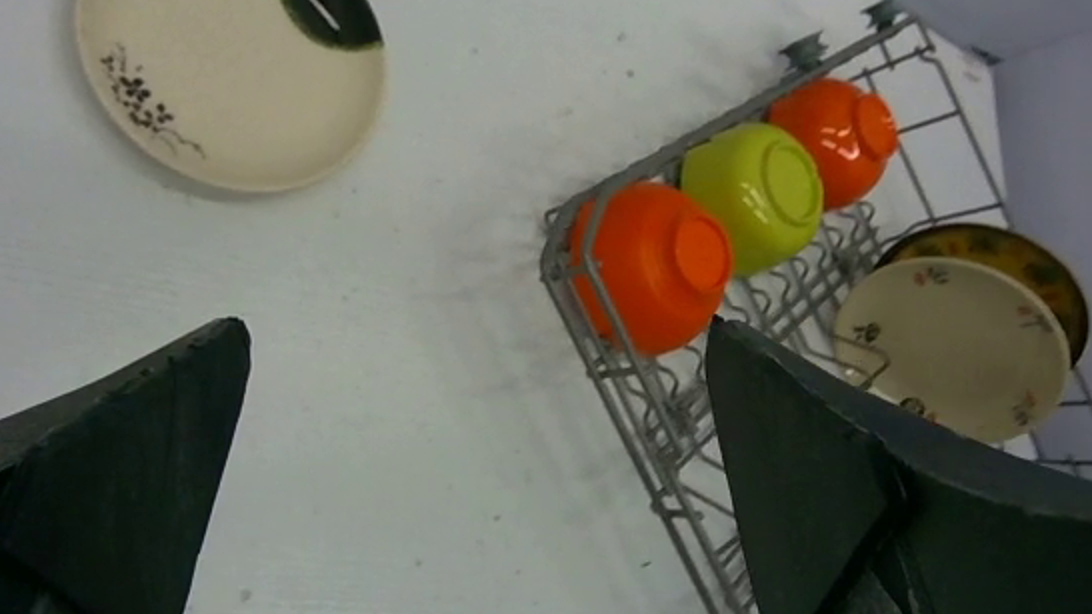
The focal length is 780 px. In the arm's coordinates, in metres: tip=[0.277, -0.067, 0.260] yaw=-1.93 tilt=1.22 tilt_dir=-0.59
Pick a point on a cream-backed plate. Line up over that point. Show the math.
Cream-backed plate: pixel (231, 45)
Where the gripper would land: (190, 438)
Offset right in the image ~ -0.005 m, after correcting for the viewing angle (in raw pixels, the point is right of the landing spot)
Offset up in the image ~ 0.193 m
Image right, in the arm's axes = (cos(yaw), sin(yaw)) = (cos(-1.93), sin(-1.93)) = (-0.352, -0.936)
Image up, in the arm's axes = (-sin(yaw), cos(yaw)) = (0.936, -0.352)
Move = offset right * image right + offset up * image up = -0.005 * (-0.352, -0.936) + 0.193 * (0.936, -0.352) = (0.182, -0.063) m
Goal = tip + move = (0.277, -0.067) + (0.182, -0.063) = (0.459, -0.130) m
Length of the move = sqrt(0.182**2 + (-0.063)**2) = 0.193 m
Lined up already (within 0.02 m)? 0.193 >= 0.02, so no
